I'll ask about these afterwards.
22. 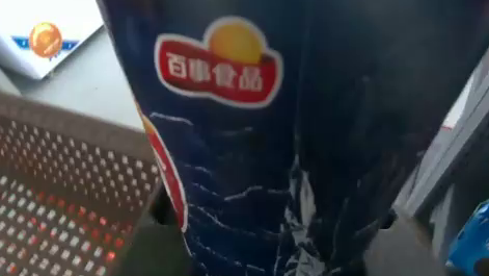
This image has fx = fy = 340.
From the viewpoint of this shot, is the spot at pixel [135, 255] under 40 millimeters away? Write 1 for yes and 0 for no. 0
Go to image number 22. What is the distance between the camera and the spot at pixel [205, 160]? Its depth is about 48 millimeters.
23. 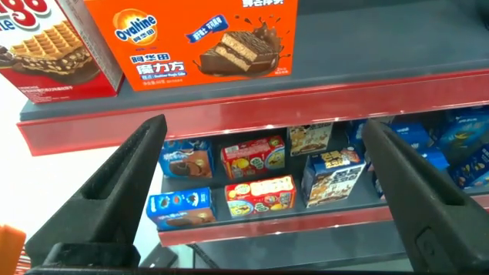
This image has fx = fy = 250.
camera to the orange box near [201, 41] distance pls 235 millimeters.
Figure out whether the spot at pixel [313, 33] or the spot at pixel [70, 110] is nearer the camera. That would be the spot at pixel [70, 110].
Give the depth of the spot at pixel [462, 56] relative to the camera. The spot at pixel [462, 56] sits about 284 millimeters away.
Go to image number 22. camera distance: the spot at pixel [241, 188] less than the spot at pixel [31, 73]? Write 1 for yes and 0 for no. 1
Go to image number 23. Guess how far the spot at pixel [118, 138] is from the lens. Estimated at 283 millimeters.
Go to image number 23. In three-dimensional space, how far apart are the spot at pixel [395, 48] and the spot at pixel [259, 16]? Roughly 182 millimeters.
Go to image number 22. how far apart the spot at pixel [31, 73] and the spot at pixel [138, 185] Somewhere around 1531 millimeters.
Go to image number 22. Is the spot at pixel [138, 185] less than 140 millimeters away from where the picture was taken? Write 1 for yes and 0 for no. 0
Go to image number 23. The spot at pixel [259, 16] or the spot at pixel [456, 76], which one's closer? It's the spot at pixel [259, 16].
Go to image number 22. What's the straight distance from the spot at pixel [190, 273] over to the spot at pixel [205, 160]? Looks like 28 millimeters.
